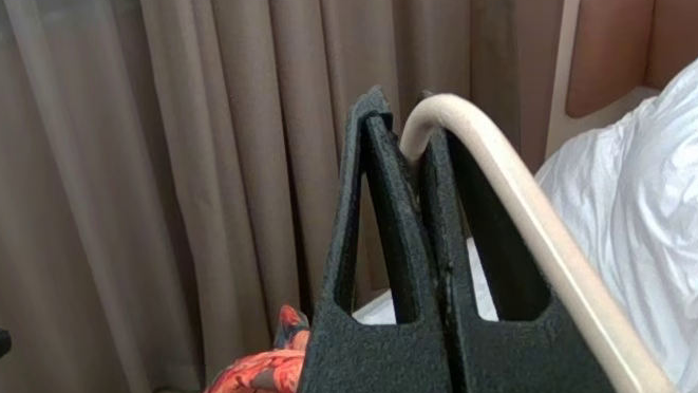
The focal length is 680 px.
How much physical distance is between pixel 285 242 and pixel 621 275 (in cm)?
97.1

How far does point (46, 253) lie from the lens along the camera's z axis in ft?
5.262

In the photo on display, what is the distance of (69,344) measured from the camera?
5.613 feet

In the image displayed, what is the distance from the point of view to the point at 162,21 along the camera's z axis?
1.459 metres

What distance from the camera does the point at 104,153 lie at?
1.584 metres

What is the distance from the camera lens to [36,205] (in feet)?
5.067

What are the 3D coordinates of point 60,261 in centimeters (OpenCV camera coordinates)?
(-68.4, 15.2, 163.7)

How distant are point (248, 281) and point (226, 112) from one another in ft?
1.492

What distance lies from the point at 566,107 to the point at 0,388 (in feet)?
4.724

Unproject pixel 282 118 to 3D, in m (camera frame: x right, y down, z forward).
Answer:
(-0.169, -0.198, 1.716)

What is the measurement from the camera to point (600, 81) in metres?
1.526

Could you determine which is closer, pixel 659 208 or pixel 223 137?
pixel 659 208

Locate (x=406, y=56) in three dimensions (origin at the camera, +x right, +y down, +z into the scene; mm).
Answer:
(164, -408, 1950)

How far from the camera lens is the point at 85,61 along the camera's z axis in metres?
1.481

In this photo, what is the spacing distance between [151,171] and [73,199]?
198mm

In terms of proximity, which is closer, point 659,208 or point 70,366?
point 659,208

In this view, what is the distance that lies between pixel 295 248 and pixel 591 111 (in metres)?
0.847

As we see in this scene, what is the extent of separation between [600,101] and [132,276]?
1.214 metres

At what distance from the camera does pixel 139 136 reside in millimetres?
1608

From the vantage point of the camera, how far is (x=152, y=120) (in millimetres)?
1640
